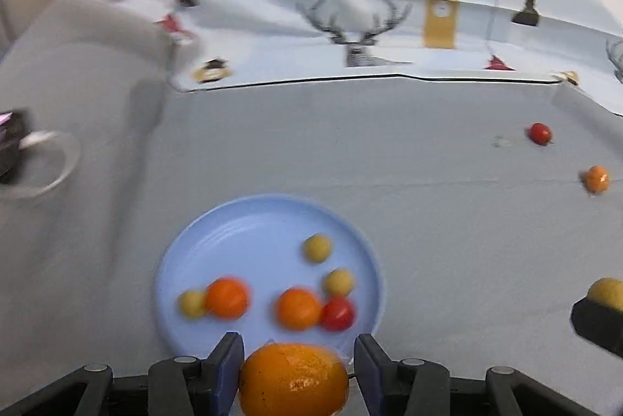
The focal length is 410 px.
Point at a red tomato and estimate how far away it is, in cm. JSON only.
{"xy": [339, 314], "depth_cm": 33.8}
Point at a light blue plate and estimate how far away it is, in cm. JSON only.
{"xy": [253, 239], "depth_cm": 39.8}
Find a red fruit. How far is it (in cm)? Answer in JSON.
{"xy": [541, 134], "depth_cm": 51.1}
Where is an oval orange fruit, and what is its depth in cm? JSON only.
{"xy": [292, 386], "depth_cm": 11.8}
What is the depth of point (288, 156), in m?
0.484
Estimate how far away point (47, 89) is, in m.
0.312
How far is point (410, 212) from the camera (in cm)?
44.1
